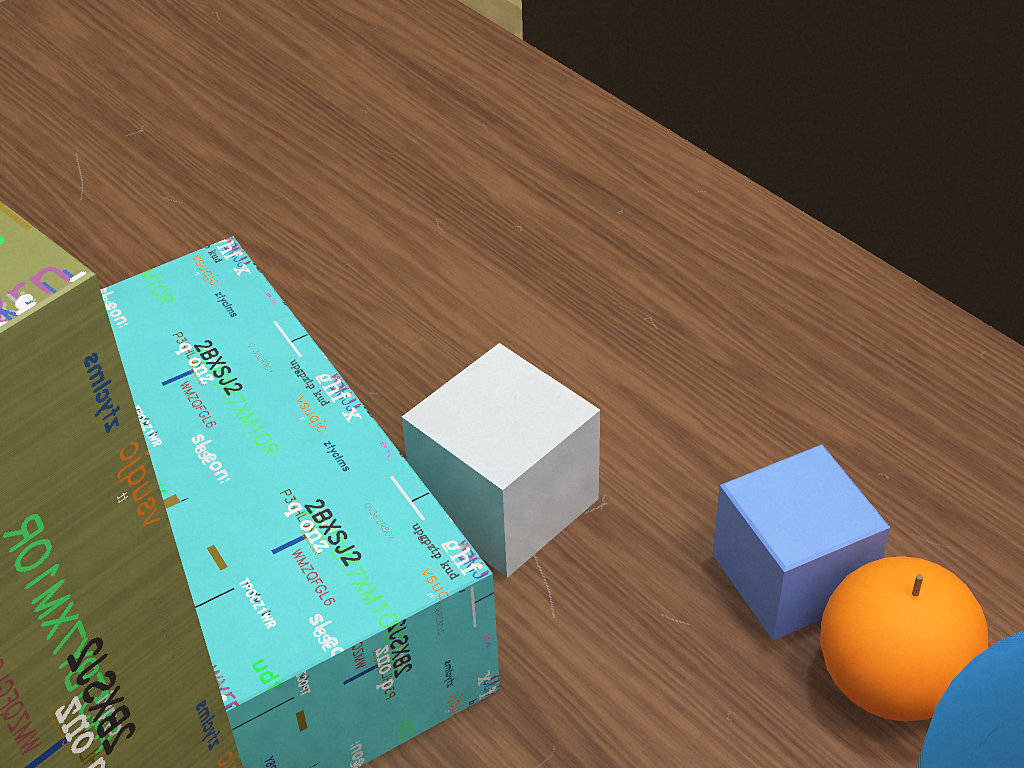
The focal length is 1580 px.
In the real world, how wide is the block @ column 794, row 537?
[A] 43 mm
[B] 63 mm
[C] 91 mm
B
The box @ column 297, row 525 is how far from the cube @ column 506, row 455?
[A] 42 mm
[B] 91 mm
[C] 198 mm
B
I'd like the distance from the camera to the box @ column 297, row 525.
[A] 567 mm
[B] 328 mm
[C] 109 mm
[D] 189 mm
A
